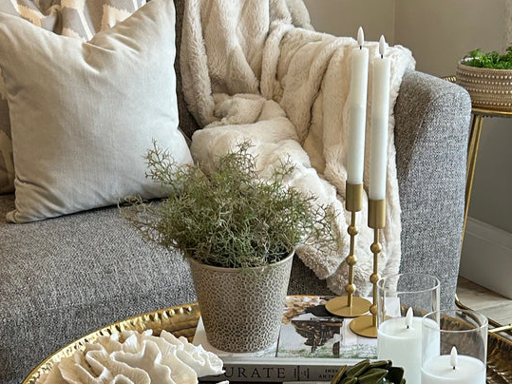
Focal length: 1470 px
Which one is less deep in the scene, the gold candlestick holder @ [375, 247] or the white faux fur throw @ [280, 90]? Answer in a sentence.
When the gold candlestick holder @ [375, 247] and the white faux fur throw @ [280, 90] are compared by distance to the camera, the closer is the gold candlestick holder.
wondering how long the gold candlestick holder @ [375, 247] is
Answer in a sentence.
In real life, the gold candlestick holder @ [375, 247] is about 18.3 cm long.
